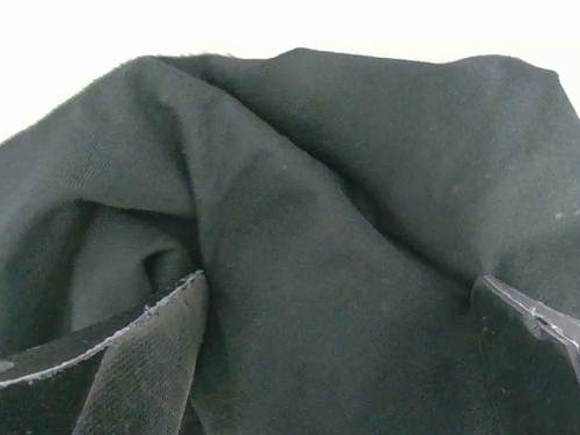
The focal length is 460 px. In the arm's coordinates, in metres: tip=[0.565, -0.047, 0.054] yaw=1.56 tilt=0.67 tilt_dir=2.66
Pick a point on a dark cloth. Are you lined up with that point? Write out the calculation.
Dark cloth: pixel (342, 192)
Spot straight below the gripper: (344, 282)
Error right in the image ≈ -0.001 m
Error up in the image ≈ 0.030 m
Image right, in the arm's axes = (cos(yaw), sin(yaw)) = (cos(1.56), sin(1.56)) = (0.011, 1.000)
Image up, in the arm's axes = (-sin(yaw), cos(yaw)) = (-1.000, 0.011)
Move = error right × image right + error up × image up = -0.001 × (0.011, 1.000) + 0.030 × (-1.000, 0.011) = (-0.030, -0.001) m
Goal = tip + move = (0.565, -0.047) + (-0.030, -0.001) = (0.535, -0.048) m
Length of the move = √((-0.030)² + (-0.001)²) = 0.030 m
Lined up (within 0.02 m)? 0.030 ≥ 0.02, so no
